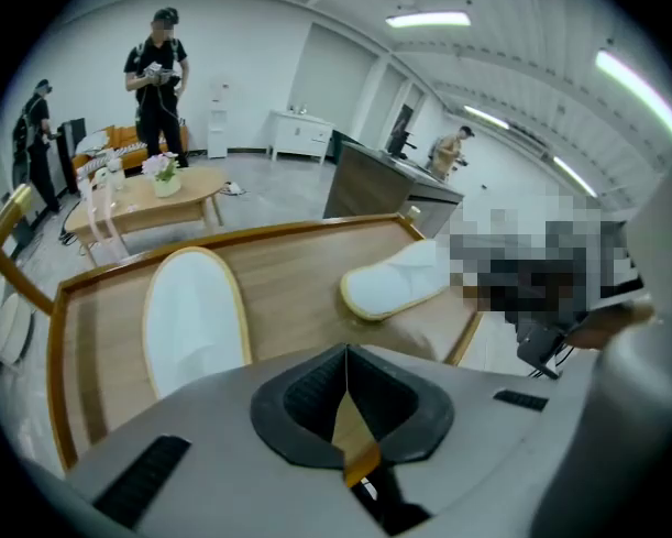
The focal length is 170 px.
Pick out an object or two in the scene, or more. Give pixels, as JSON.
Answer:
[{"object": "low coffee table", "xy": [153, 200]}]

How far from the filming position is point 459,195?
837 mm

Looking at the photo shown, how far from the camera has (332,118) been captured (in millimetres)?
2633

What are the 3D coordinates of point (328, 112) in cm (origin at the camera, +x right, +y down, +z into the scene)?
(-18.4, -302.1, 249.5)

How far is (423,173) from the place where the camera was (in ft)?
3.035

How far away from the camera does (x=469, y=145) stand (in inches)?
130.87

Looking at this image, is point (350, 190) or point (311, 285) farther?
point (350, 190)

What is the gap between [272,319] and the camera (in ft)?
0.557

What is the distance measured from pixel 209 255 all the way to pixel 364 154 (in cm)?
73.4

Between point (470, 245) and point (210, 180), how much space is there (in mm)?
1052

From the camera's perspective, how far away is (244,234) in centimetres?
20.4

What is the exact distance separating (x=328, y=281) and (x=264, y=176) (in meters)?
2.208

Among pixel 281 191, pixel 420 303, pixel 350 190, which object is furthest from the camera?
pixel 281 191

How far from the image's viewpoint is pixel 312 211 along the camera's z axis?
1.602 meters

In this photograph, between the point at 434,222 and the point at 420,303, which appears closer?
the point at 420,303

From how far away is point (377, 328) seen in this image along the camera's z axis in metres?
0.197

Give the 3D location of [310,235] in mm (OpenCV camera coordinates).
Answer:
(-40, -52, 258)

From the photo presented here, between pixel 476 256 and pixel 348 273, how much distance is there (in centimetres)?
15.4
